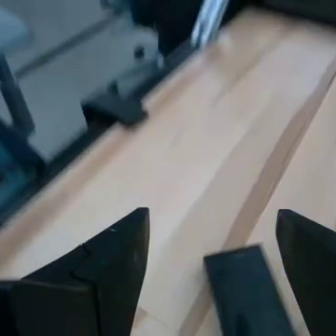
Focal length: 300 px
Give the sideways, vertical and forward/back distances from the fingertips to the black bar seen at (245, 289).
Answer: right: 2 centimeters, down: 6 centimeters and forward: 3 centimeters
